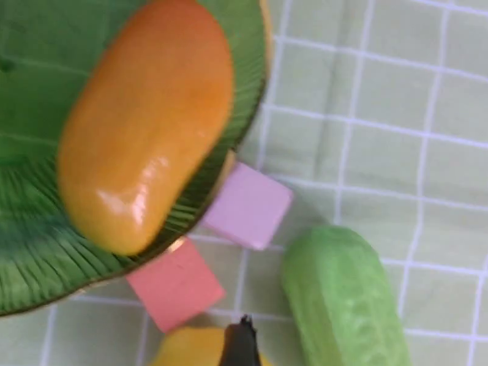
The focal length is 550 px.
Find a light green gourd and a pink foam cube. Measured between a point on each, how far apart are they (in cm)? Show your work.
Light green gourd: at (334, 276), depth ≈ 27.0 cm
Pink foam cube: at (244, 216), depth ≈ 27.4 cm
Offset across the image ≈ 5.2 cm
Depth offset = 27.4 - 27.0 = 0.4 cm
Distance = √(offset across the image² + depth offset²) = √(5.2² + 0.4²) = 5.2 cm
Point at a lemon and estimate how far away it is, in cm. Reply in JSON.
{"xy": [184, 365], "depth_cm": 25.4}
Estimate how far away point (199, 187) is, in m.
0.269
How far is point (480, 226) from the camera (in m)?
0.324
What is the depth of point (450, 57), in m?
0.324
